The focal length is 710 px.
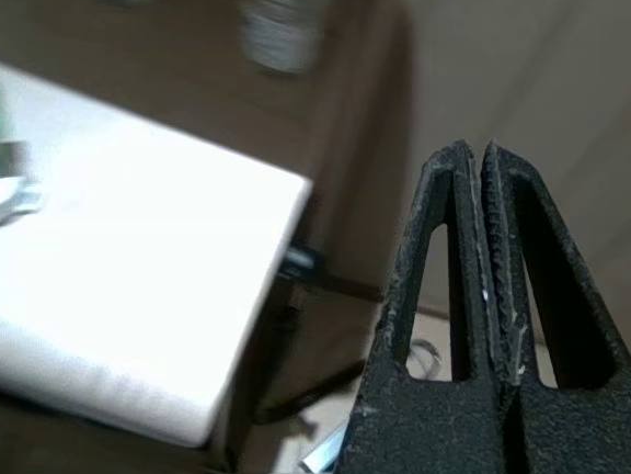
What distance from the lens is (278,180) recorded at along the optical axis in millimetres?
551

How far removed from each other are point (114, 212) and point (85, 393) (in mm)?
127

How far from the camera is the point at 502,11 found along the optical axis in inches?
21.62

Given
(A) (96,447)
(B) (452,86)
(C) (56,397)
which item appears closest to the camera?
(C) (56,397)

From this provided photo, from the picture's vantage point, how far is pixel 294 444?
44.23 inches

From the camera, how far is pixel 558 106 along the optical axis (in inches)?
24.78

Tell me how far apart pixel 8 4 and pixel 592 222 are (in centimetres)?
62.2

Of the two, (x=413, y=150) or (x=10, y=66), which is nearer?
(x=10, y=66)

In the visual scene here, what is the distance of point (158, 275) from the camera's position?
0.508 metres

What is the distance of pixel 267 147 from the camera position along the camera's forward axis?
22.18 inches

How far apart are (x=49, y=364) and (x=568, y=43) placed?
455 millimetres

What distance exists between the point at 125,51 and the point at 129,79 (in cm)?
2.8

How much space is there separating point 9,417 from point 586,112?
0.942m

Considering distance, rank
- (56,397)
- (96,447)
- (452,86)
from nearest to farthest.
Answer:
1. (56,397)
2. (452,86)
3. (96,447)

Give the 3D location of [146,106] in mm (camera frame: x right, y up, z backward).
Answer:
(-131, 103, -568)

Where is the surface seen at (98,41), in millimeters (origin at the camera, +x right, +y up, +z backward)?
(-174, 159, -587)

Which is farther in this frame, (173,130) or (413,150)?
(413,150)

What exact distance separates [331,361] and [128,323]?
67.8 cm

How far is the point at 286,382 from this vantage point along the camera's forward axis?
113.0 cm

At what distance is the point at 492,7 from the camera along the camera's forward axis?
1.796 feet

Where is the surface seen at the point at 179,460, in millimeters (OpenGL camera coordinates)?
(-200, -332, -1115)

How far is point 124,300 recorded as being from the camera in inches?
19.64
